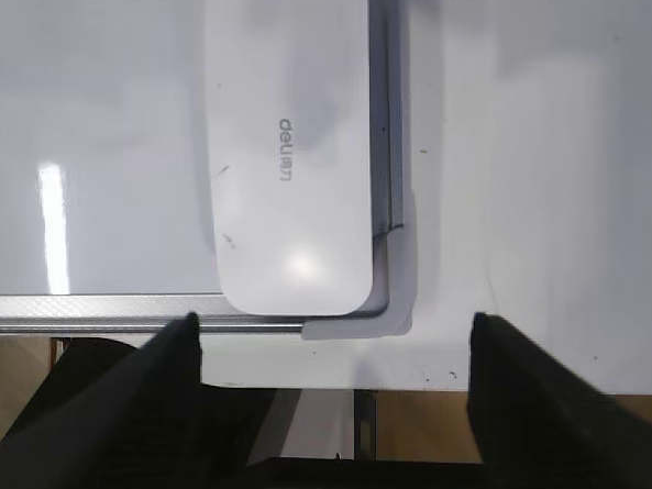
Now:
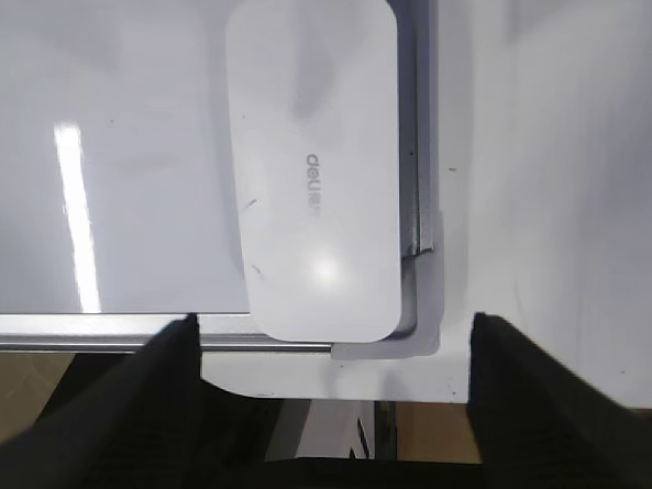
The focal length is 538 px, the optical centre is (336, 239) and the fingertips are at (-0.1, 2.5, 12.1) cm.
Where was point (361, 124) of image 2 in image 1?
[334, 89]
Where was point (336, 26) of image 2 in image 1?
out of view
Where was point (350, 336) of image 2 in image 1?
[319, 309]
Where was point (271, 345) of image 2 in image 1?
[240, 325]
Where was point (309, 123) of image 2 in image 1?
[283, 92]
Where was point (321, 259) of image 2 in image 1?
[292, 229]
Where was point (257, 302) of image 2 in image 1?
[228, 273]
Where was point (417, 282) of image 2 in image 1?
[389, 259]
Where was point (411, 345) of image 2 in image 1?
[383, 324]
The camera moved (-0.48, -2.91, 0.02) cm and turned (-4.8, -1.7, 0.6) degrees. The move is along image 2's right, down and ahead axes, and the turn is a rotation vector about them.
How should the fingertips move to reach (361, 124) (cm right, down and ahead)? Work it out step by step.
Same point in image 1: (334, 89)
Lens distortion: small
Corrected for the turn = (334, 89) rotated by (4.8, 1.7, -0.6) degrees = (348, 39)
Parallax in y = 39 - 124 = -85 px
Pixels from centre = 39 - 239 = -200 px
Depth = (focal length * move down - pixels from centre * move ahead) / parallax = (538 * (-2.91) - (-200) * 0.02) / (-85) = (-1565.58 - (-4)) / (-85) = -1561.58 / (-85) = 18.4 cm
Right of the camera = (x - centre x) * depth / focal length = (361 - 336) * 18.4 / 538 = 0.9 cm
Down from the camera = (y - centre y) * depth / focal length = (124 - 239) * 18.4 / 538 = -3.9 cm
From the fingertips = (right, down, depth) - fingertips = (0.9, -3.9, 18.4) - (-0.1, 2.5, 12.1) = (1.0, -6.4, 6.3) cm
If I closed now, would that point be between the fingertips? no
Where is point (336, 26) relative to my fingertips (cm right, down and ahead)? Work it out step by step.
Same point in image 1: out of view, so can't triangulate
Depth ≈ 18.4 cm
Right of the camera = (x - centre x) * depth / focal length = (336 - 336) * 18.4 / 538 = 0.0 cm
Down from the camera = (y - centre y) * depth / focal length = (26 - 239) * 18.4 / 538 = -7.3 cm
From the fingertips = (right, down, depth) - fingertips = (0.0, -7.3, 18.4) - (-0.1, 2.5, 12.1) = (0.1, -9.8, 6.3) cm
If I closed now, would that point be between the fingertips? no
